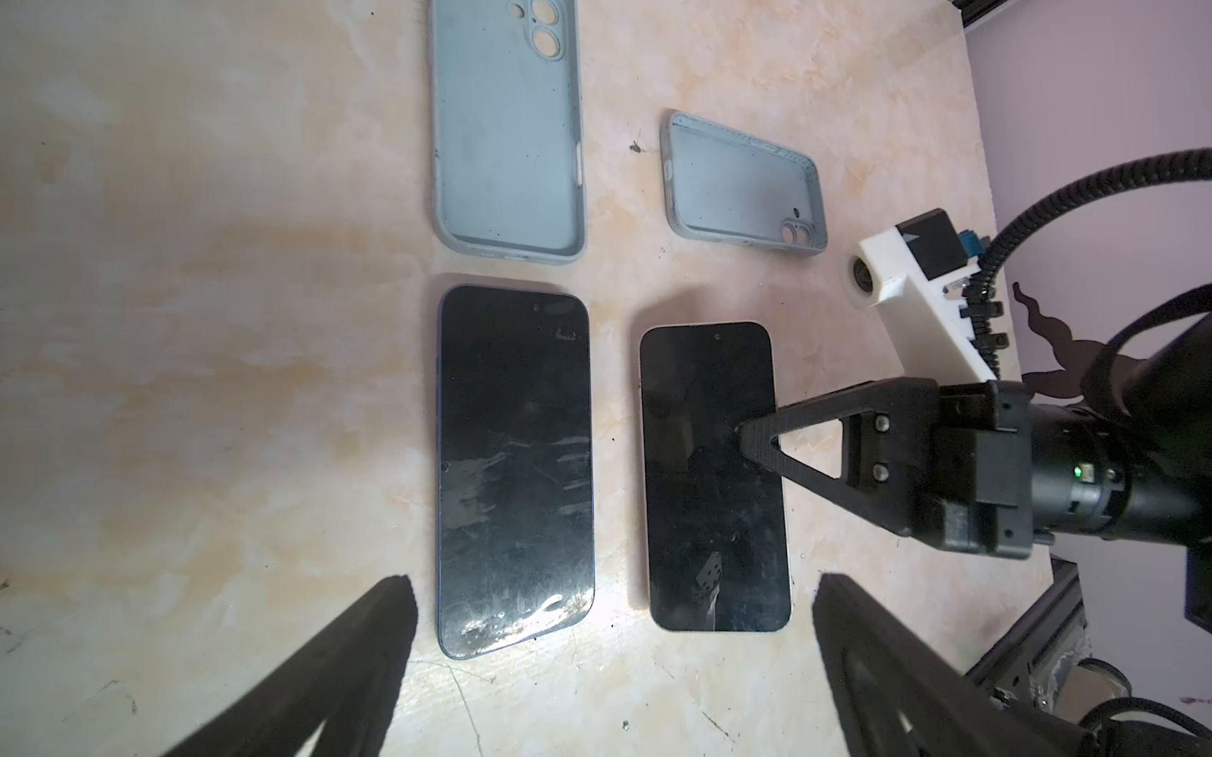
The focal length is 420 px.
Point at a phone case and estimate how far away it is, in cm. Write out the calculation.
Pixel: (502, 45)
Edge pixels: (434, 133), (581, 129)
Size in pixels = √((581 - 434)² + (133 - 129)²) = 147 px
Physical size ≈ 7.7 cm
Distance = focal length × physical size / size in pixels = 420 × 7.7 / 147 = 22.0 cm
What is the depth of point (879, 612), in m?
0.081
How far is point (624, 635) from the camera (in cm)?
21.7
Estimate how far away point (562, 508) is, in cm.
19.9
